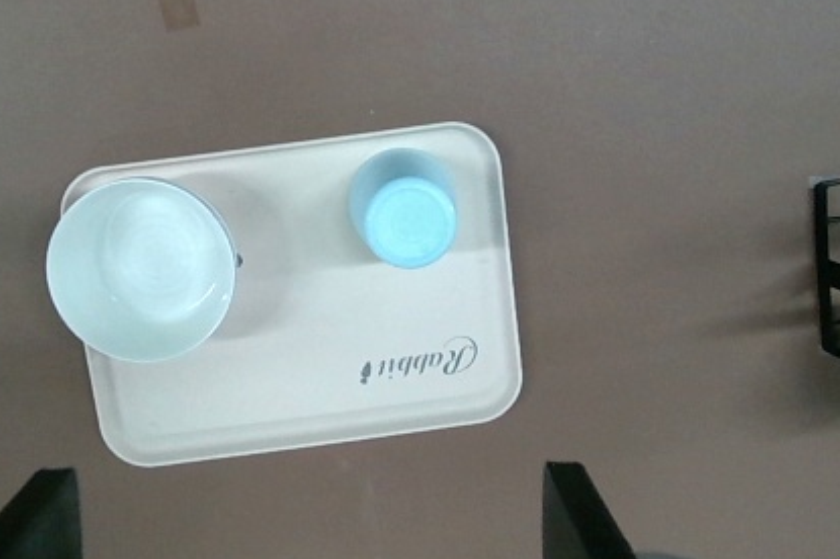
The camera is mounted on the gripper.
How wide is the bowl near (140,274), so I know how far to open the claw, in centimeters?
11.8

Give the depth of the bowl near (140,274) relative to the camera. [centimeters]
54.1

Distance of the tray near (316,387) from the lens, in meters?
0.574

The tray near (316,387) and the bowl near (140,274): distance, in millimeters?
151

